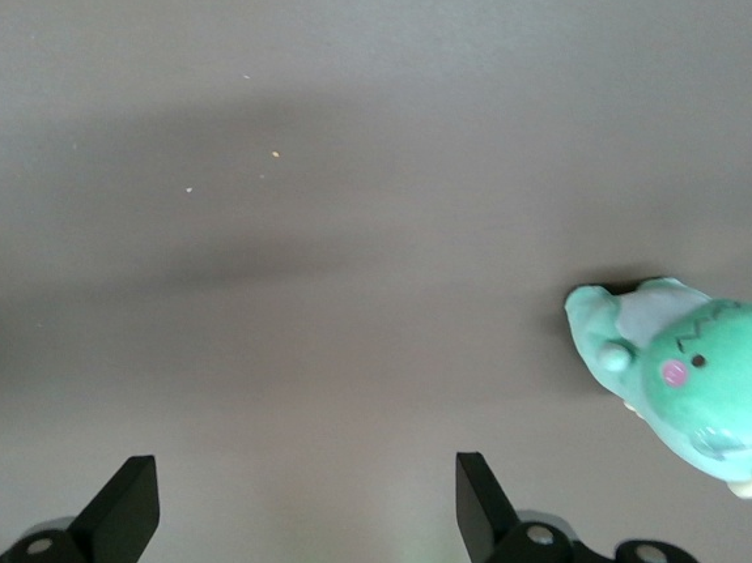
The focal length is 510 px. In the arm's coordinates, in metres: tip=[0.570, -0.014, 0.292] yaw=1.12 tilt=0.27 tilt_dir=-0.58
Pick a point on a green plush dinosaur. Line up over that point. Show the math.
Green plush dinosaur: at (670, 348)
Spot straight below the gripper: (336, 219)
Gap right in the image: about 0.227 m
Gap up in the image: about -0.054 m
Image right, in the arm's axes = (cos(yaw), sin(yaw)) = (cos(1.12), sin(1.12)) = (0.436, 0.900)
Image up, in the arm's axes = (-sin(yaw), cos(yaw)) = (-0.900, 0.436)
Move = gap right * image right + gap up * image up = 0.227 * (0.436, 0.900) + (-0.054) * (-0.900, 0.436) = (0.148, 0.181) m
Target = tip + move = (0.570, -0.014) + (0.148, 0.181) = (0.718, 0.167) m
Distance to move = sqrt(0.148^2 + 0.181^2) = 0.234 m
Lined up already (within 0.02 m)? 0.234 >= 0.02, so no
